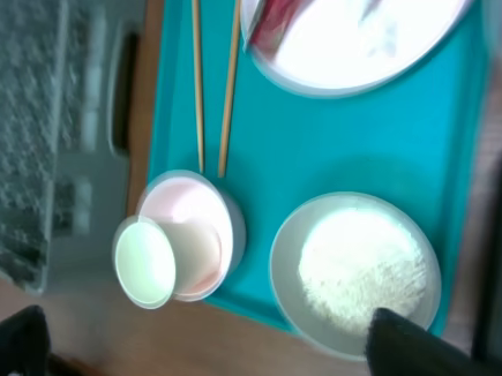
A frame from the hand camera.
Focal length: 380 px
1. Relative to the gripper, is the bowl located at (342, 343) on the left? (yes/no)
No.
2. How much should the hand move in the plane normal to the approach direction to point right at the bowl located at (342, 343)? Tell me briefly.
Shift 0.104 meters right and 0.157 meters down.
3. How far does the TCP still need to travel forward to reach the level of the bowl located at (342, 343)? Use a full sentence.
The approach-axis offset between the TCP and the bowl located at (342, 343) is 0.143 meters.
